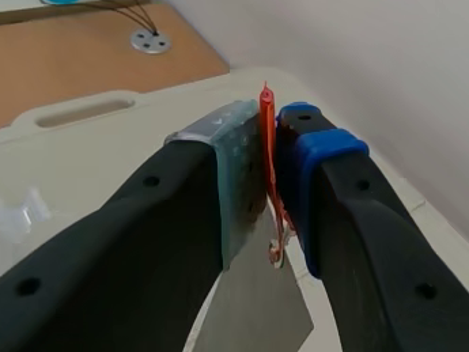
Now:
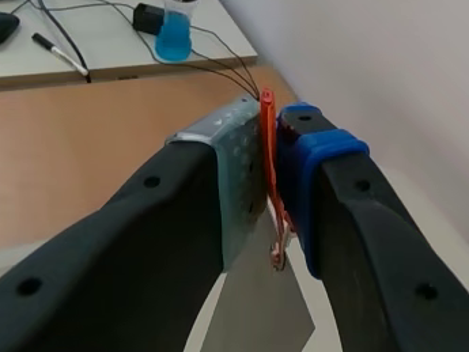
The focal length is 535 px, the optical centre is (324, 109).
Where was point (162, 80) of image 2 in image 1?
[54, 23]
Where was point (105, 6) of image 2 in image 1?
out of view
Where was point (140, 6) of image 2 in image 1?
out of view
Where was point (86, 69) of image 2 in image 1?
out of view
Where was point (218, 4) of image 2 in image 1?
out of view
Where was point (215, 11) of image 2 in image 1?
out of view
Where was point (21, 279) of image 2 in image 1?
on the gripper
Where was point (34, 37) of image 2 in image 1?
out of view
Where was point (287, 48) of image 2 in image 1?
out of view
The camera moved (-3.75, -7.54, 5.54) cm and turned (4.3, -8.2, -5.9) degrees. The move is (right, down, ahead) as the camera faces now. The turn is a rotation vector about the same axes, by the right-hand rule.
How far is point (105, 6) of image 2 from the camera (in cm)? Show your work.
Match in image 1: out of view, so can't triangulate
Depth by eye ≈ 110.3 cm
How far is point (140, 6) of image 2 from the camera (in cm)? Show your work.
Match in image 1: out of view, so can't triangulate
Depth by eye ≈ 106.6 cm
